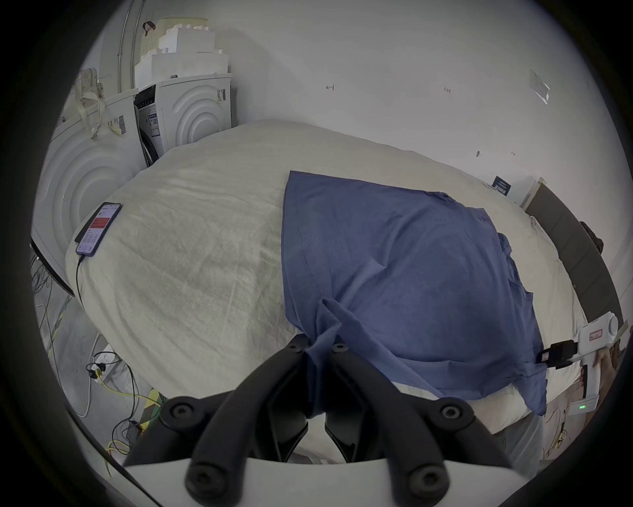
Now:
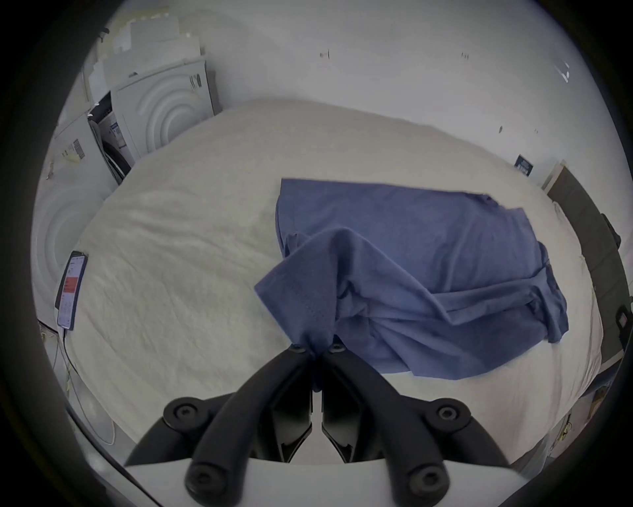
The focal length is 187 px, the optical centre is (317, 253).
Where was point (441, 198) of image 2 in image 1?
[402, 192]
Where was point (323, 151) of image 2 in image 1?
[319, 159]
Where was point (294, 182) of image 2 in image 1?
[299, 173]
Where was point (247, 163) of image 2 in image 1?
[265, 161]
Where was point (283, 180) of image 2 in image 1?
[291, 171]
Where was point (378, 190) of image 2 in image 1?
[354, 183]
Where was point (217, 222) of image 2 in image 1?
[244, 189]
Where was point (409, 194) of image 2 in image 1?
[377, 187]
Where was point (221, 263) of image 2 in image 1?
[246, 208]
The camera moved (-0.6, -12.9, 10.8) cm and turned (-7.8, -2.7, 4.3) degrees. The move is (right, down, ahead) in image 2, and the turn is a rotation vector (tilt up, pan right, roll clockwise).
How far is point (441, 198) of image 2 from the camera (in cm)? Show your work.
In image 1: (402, 192)
Lens distortion: too large to triangulate
Depth ≈ 28.9 cm
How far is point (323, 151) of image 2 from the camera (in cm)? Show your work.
In image 1: (319, 159)
Lens distortion: too large to triangulate
Depth ≈ 35.7 cm
